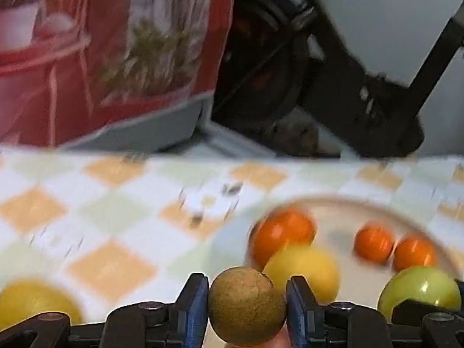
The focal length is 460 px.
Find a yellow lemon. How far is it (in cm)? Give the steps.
Location: (315, 265)
Edges: (269, 260), (339, 281)
Apparent size = √((339 - 269)² + (281 - 260)²) = 73 px
Real size ≈ 5.4 cm
Depth = focal length × real size / apparent size = 460 × 5.4 / 73 = 34.0 cm
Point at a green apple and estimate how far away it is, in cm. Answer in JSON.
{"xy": [424, 284], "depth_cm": 22.1}
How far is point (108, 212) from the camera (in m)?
0.413
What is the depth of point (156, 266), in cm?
36.7
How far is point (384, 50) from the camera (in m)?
1.452
